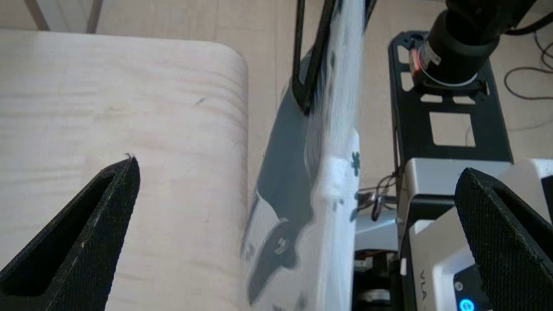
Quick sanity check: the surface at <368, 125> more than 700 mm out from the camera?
Yes.
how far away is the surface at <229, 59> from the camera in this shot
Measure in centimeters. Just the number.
40.6
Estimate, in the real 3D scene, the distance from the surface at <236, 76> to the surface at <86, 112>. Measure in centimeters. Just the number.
13.9
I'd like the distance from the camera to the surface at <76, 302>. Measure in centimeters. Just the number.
8.5
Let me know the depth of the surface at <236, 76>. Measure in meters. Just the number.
0.403
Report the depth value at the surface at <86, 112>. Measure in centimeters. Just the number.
36.8
